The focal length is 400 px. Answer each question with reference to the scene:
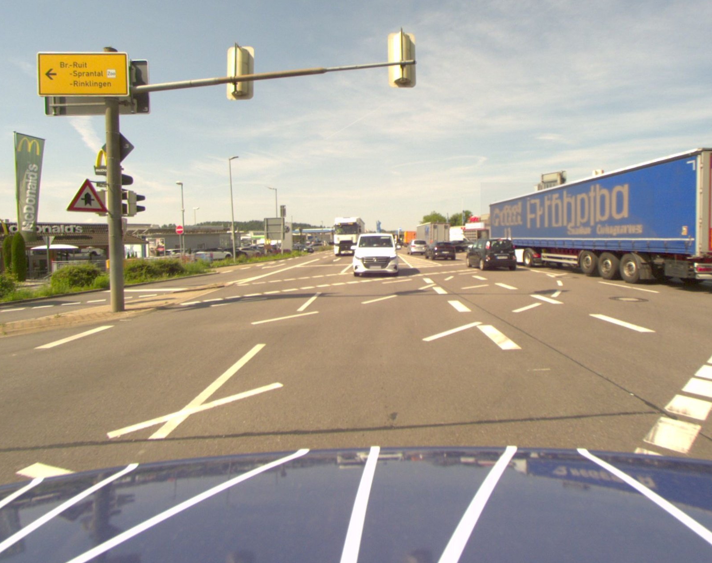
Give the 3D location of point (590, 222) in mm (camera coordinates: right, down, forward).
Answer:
(9331, -2331, 15329)

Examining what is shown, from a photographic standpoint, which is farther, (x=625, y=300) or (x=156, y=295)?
(x=156, y=295)

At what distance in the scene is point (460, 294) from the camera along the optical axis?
12.1m

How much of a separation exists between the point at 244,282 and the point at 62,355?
35.4ft

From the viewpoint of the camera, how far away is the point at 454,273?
18975mm

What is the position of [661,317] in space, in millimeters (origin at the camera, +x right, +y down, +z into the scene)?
(6406, 748, 8192)

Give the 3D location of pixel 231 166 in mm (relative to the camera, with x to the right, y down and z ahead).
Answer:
(-10150, -9586, 33149)

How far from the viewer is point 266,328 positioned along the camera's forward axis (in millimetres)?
8159

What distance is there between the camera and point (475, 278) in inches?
652

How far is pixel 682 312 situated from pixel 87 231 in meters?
40.8

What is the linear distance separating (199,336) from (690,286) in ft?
50.0

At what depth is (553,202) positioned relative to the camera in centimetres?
1838

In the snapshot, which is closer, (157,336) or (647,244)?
(157,336)

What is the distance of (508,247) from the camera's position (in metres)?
18.7

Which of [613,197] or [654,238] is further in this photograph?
[613,197]

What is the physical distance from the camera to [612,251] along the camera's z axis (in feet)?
46.0

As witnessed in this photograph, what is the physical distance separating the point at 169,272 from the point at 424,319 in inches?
632

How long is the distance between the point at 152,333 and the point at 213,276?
14.2 meters

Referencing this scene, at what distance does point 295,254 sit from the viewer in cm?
4252

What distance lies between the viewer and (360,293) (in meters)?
12.9

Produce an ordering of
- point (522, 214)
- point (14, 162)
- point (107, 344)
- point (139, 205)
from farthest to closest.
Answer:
1. point (14, 162)
2. point (522, 214)
3. point (139, 205)
4. point (107, 344)

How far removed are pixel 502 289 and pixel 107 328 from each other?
1090 cm

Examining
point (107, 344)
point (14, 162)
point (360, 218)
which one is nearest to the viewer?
point (107, 344)
